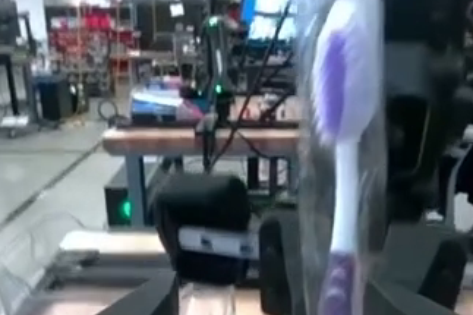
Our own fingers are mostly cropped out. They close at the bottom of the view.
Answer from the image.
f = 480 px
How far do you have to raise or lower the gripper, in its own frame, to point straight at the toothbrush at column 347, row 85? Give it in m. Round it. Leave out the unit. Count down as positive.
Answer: -0.05
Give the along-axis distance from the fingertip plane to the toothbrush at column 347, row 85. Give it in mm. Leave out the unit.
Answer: 30
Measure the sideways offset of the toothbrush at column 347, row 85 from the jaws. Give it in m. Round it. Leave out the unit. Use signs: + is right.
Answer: 0.02
